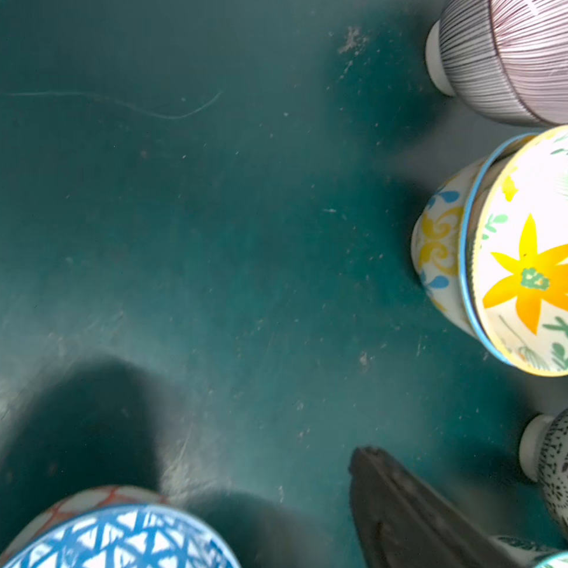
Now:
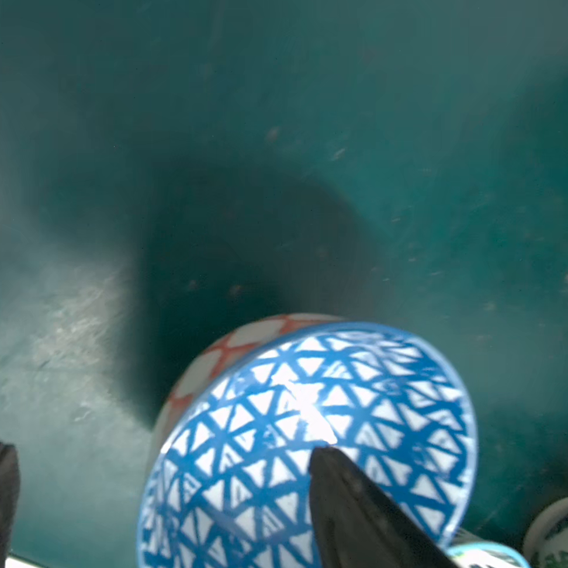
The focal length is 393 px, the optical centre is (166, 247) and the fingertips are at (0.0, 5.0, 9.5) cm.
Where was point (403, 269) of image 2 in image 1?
[207, 401]
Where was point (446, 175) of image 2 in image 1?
[216, 317]
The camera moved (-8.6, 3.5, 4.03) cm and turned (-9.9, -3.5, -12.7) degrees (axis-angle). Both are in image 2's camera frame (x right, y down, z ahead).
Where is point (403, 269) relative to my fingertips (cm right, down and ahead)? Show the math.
Same point in image 1: (207, 401)
Lens distortion: small
Corrected for the turn = (207, 401) rotated by (9.9, 3.5, 12.7) degrees = (202, 336)
Disparity in x = 202 - 403 = -201 px
Pixels from centre = 202 - 166 = 36 px
Depth = (focal length * move right - pixels from centre * move ahead) / disparity = (393 * (-8.6) - 36 * 4.03) / (-201) = (-3379.8 - 145.08) / (-201) = -3524.88 / (-201) = 17.5 cm
Right of the camera = (x - centre x) * depth / focal length = (403 - 166) * 17.5 / 393 = 10.6 cm
Down from the camera = (y - centre y) * depth / focal length = (269 - 247) * 17.5 / 393 = 1.0 cm
Offset = (right, down, depth) - fingertips = (10.6, 1.0, 17.5) - (0.0, 5.0, 9.5) = (10.6, -4.0, 8.0) cm
Between the fingers? no
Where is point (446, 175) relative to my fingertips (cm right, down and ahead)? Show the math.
Same point in image 1: (216, 317)
Lens distortion: small
Corrected for the turn = (216, 317) rotated by (9.9, 3.5, 12.7) degrees = (230, 261)
Disparity in x = 230 - 446 = -216 px
Pixels from centre = 230 - 166 = 64 px
Depth = (focal length * move right - pixels from centre * move ahead) / disparity = (393 * (-8.6) - 64 * 4.03) / (-216) = (-3379.8 - 257.92) / (-216) = -3637.72 / (-216) = 16.8 cm
Right of the camera: about 12.0 cm
Down from the camera: about -2.9 cm
Offset = (right, down, depth) - fingertips = (12.0, -2.9, 16.8) - (0.0, 5.0, 9.5) = (12.0, -7.9, 7.3) cm
Between the fingers? no
